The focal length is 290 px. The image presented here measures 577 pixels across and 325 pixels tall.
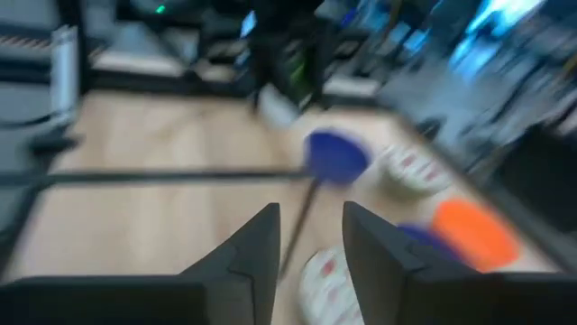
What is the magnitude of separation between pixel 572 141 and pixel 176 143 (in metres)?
2.967

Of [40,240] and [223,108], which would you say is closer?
[40,240]

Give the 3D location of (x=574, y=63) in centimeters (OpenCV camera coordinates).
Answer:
(257.7, -89.5, 259.1)

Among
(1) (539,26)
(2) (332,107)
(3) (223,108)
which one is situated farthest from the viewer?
(1) (539,26)

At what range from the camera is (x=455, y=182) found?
2.081 ft

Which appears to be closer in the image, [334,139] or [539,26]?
[334,139]

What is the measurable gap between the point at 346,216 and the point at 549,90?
4.031 metres

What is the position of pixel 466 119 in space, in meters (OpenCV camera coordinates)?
(2.224, -0.546, 3.579)

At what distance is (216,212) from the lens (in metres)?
0.401

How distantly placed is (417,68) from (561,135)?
2412 millimetres

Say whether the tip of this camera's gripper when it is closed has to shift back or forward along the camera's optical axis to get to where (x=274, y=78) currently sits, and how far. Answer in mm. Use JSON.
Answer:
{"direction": "forward", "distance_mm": 183}

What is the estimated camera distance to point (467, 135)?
3.287 m

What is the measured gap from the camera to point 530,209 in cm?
247.2

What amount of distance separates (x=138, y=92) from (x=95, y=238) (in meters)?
0.355

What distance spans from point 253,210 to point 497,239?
15.07 inches

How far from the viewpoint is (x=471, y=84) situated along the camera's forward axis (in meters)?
3.986

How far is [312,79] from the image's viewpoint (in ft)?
1.005

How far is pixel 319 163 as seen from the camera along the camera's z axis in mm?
496

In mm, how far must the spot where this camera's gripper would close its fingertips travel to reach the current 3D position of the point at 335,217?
357

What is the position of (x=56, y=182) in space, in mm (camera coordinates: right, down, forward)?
(-297, 24, 372)

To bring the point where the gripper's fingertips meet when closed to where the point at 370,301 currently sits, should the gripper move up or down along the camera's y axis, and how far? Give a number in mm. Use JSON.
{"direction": "down", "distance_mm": 20}

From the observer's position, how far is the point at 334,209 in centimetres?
46.6

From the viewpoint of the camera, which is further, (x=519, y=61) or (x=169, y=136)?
(x=519, y=61)

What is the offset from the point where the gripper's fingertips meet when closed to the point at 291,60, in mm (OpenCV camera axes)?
(-6, -124, 187)

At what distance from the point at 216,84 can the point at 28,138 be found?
0.356 metres

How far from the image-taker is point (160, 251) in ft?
1.097

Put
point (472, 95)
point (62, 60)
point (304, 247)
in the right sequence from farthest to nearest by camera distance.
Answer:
point (472, 95) → point (62, 60) → point (304, 247)
